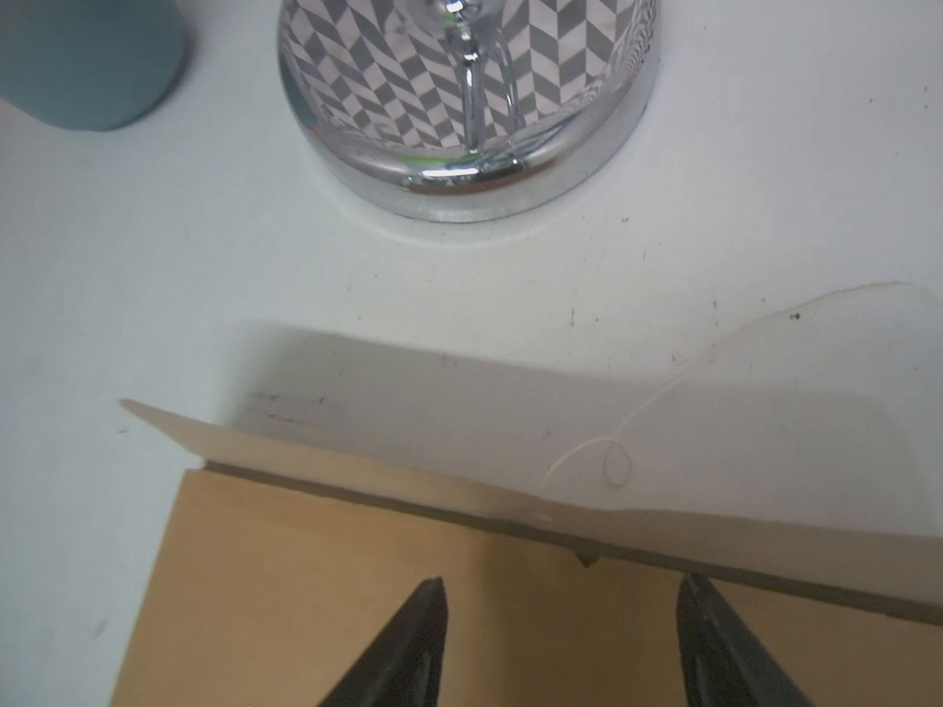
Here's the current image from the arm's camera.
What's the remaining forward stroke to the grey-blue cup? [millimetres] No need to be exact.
Close to 113 mm.

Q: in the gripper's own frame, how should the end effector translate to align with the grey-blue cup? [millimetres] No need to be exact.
170 mm left and 116 mm up in the gripper's frame.

